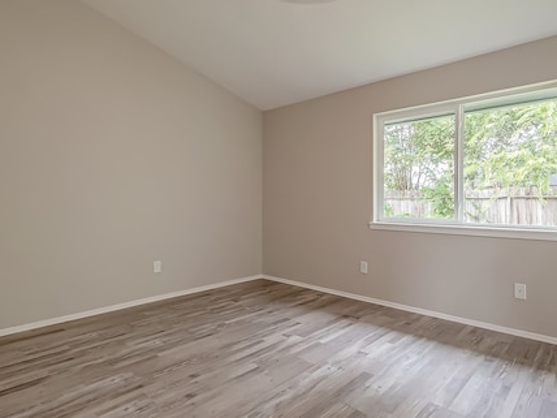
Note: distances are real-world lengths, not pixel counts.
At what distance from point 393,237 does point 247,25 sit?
8.32 feet

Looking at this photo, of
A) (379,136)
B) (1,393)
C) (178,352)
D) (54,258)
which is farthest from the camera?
(379,136)

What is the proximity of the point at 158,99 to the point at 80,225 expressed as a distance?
1.58m

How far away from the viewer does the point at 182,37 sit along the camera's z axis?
3.38 meters

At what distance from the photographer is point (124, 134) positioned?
11.2ft

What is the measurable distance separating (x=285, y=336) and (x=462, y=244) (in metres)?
1.81

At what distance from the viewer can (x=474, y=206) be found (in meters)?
3.05

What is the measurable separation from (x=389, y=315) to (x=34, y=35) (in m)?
4.13

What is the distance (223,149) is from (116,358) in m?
2.76

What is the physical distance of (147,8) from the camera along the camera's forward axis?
121 inches

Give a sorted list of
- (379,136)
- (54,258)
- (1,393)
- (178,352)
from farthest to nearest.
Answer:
(379,136) → (54,258) → (178,352) → (1,393)

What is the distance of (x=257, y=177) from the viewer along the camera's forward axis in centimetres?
478

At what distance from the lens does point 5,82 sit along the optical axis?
273cm

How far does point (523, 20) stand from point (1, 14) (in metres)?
4.13

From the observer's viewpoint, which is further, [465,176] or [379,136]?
[379,136]

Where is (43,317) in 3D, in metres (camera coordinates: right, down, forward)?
(-2.07, 0.95, 2.90)

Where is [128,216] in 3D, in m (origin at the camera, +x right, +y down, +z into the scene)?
(-1.58, 0.08, 3.45)

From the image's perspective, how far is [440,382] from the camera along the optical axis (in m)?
2.04

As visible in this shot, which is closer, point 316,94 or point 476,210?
point 476,210

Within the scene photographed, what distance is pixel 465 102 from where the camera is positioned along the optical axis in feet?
10.1

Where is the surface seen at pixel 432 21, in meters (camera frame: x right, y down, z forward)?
(1.22, -1.49, 2.59)

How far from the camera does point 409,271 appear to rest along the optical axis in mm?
3336

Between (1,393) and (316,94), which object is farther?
(316,94)
